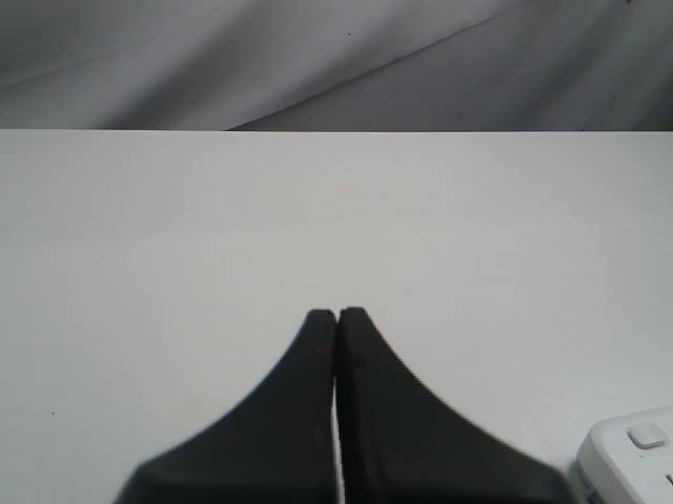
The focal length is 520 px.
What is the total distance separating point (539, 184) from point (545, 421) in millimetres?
320

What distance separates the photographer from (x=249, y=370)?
0.334m

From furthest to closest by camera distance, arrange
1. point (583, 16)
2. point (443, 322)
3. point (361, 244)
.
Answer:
point (583, 16), point (361, 244), point (443, 322)

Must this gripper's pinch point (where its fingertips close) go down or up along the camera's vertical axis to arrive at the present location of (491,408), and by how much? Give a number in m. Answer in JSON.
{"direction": "down", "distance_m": 0.077}

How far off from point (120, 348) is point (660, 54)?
3.497 ft

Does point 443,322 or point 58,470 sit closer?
point 58,470

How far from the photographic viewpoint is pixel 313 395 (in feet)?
0.258

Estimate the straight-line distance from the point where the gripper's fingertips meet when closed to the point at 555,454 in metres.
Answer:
0.228

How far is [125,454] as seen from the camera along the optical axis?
0.930 ft

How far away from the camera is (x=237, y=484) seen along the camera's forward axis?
53 mm

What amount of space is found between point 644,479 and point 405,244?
0.821 feet

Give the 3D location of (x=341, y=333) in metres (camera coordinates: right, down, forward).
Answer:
(0.001, 0.021, 0.102)

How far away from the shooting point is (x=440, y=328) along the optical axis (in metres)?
0.370

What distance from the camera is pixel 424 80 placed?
0.934 meters

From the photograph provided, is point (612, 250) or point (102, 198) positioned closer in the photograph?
point (612, 250)

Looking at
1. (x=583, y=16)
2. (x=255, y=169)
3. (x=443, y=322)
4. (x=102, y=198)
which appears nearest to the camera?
(x=443, y=322)

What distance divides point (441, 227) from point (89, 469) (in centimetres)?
33.7

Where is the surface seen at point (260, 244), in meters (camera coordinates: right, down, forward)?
(-0.065, 0.014, 0.454)

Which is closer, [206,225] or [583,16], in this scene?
[206,225]

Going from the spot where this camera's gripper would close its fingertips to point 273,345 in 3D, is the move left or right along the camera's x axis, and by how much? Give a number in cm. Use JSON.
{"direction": "left", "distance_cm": 4.3}

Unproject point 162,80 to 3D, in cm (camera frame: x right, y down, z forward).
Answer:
(-28.0, -24.1, 84.7)

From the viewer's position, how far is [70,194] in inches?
20.34

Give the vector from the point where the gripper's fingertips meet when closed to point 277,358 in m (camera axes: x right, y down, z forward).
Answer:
(-0.040, 0.054, 0.223)

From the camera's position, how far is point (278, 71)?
2.876ft

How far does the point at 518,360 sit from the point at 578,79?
2.651 feet

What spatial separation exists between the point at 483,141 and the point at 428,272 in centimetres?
29.8

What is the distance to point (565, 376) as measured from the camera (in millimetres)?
336
